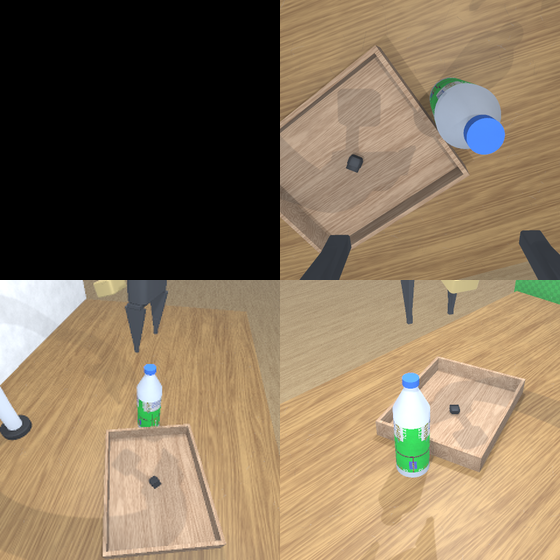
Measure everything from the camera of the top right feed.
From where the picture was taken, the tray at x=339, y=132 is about 401 mm away.
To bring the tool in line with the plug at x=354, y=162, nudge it left.
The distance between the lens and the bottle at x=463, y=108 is 209 mm.
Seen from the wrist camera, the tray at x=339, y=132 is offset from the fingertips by 149 mm left.
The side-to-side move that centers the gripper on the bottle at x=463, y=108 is 32 mm right.
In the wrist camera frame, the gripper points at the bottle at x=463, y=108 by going up.
